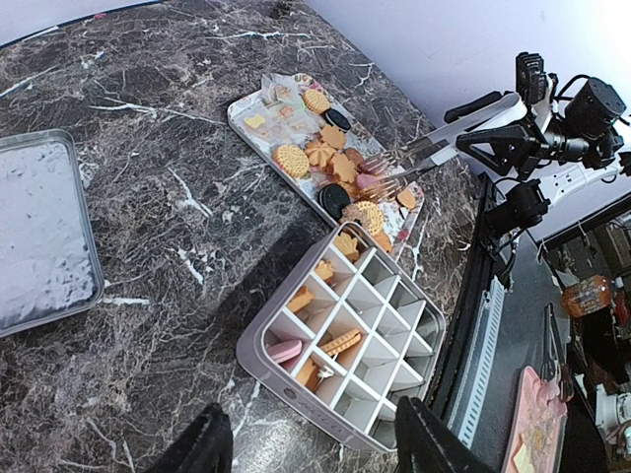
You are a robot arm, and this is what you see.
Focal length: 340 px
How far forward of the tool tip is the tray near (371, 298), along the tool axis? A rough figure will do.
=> approximately 23 centimeters
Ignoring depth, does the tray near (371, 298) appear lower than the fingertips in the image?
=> no
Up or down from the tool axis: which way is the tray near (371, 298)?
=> down
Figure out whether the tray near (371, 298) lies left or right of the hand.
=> right
